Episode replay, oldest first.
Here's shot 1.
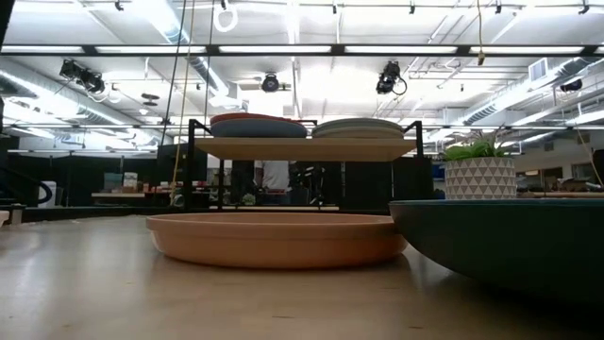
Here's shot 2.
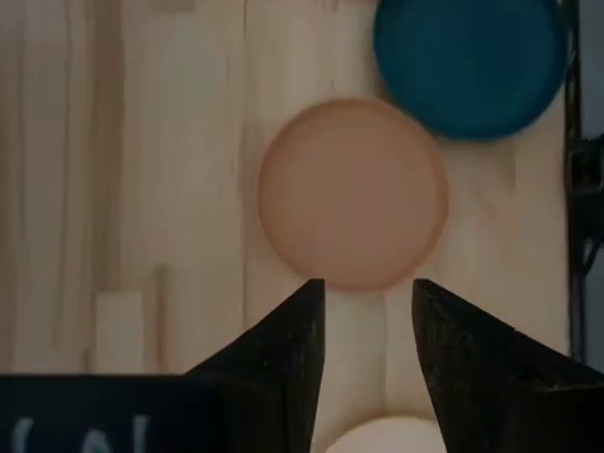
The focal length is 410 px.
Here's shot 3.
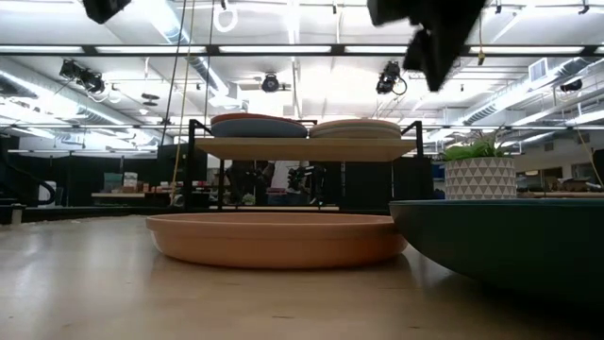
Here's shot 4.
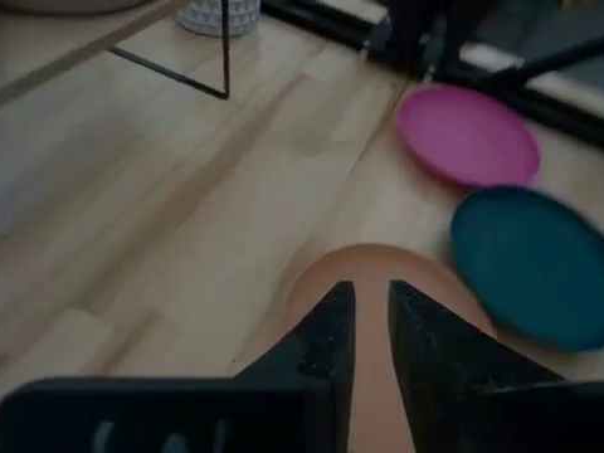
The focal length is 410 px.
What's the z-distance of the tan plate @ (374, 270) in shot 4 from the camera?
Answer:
Around 40.2 cm.
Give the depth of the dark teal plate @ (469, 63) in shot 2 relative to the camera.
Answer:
Around 40.5 cm.
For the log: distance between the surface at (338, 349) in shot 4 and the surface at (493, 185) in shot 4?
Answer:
Around 44.7 cm.
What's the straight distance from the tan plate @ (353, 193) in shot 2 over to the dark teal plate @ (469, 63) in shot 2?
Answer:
Around 18.1 cm.
